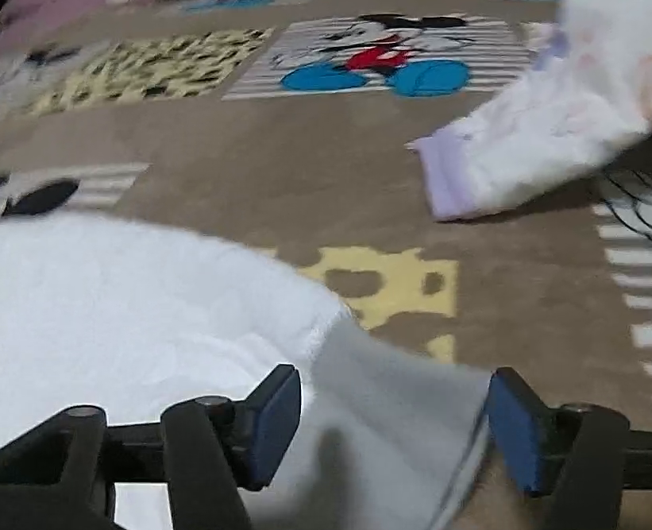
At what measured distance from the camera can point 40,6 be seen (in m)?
1.271

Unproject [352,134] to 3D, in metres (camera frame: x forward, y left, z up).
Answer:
(0.430, -0.019, 0.096)

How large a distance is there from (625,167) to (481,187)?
0.399 feet

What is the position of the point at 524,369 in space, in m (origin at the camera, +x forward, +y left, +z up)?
(0.225, -0.079, -0.043)

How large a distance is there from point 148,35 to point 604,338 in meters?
0.851

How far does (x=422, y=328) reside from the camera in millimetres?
254

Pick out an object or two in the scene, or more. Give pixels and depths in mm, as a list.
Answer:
- cartoon blanket (275, 180): 381 mm

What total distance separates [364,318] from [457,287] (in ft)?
0.156

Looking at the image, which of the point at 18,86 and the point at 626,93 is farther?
the point at 18,86

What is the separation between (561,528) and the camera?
2.34 inches

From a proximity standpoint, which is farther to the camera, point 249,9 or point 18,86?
point 249,9

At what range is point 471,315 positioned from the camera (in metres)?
0.257

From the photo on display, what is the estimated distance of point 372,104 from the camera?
47.6cm

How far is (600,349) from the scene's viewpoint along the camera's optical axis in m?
0.227

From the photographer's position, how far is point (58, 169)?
1.470ft

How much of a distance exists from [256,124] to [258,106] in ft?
0.135

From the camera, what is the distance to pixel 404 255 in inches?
11.72

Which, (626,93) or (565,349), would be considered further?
(626,93)
